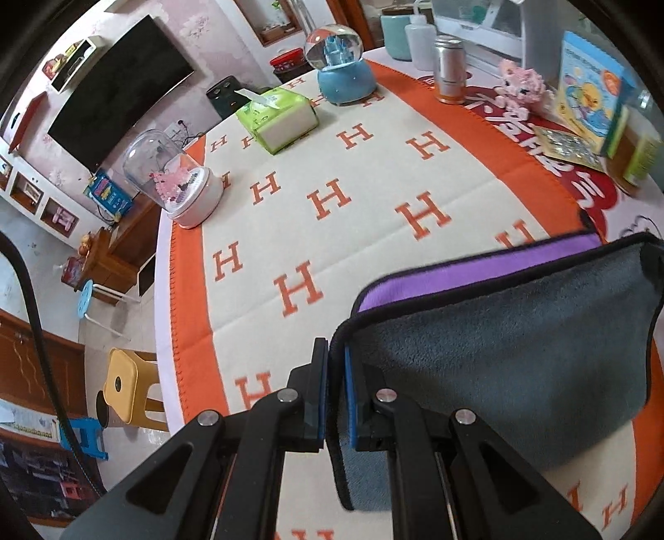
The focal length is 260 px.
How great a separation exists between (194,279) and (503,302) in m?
0.348

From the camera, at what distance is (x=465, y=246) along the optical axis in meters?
0.213

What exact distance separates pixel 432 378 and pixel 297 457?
0.148m

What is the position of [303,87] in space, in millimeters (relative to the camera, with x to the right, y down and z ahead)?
(-63, -446, 461)

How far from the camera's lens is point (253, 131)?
32.2 cm

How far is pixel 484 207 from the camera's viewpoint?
219 millimetres

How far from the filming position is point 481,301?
0.427ft

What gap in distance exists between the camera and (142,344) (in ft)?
4.636

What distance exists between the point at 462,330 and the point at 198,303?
0.976 feet

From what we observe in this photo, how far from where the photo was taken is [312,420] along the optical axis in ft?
0.239

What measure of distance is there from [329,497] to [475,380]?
0.162 meters

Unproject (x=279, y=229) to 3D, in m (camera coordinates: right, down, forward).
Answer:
(-0.061, -0.061, 0.296)

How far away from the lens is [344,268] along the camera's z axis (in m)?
0.247

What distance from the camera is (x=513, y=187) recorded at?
21.5 cm

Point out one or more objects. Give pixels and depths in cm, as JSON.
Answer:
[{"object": "table", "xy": [353, 233], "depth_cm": 25.9}]

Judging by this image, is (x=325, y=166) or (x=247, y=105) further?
(x=247, y=105)

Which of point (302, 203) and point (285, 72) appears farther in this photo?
point (285, 72)
